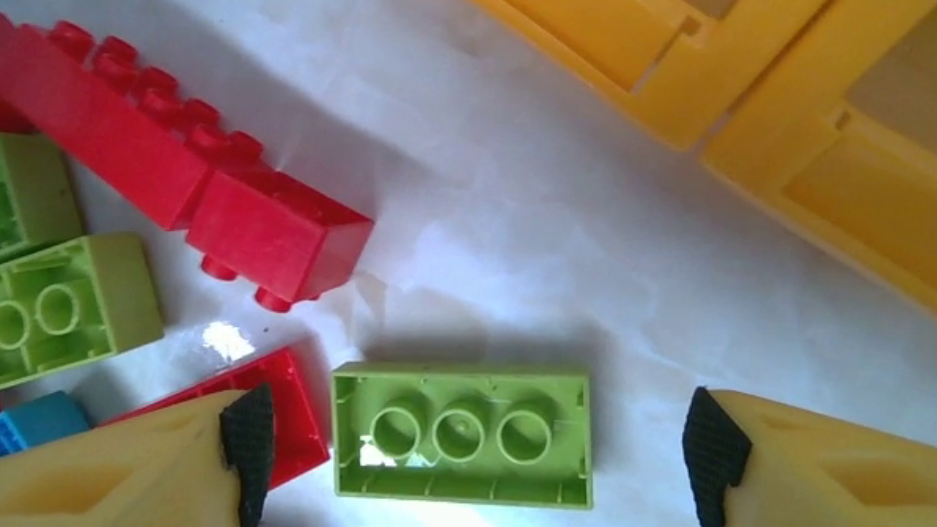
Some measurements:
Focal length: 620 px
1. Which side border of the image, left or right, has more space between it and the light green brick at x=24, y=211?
Right.
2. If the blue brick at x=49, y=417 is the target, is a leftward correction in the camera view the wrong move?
No.
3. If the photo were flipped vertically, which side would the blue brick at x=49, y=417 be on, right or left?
Left.
